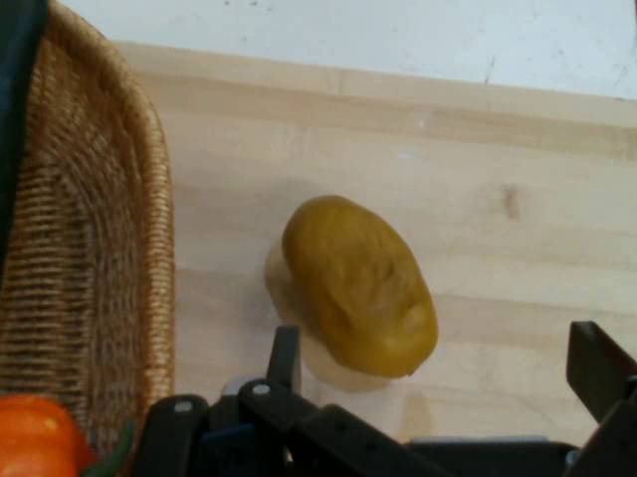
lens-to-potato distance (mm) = 257
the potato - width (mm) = 51
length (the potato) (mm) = 92
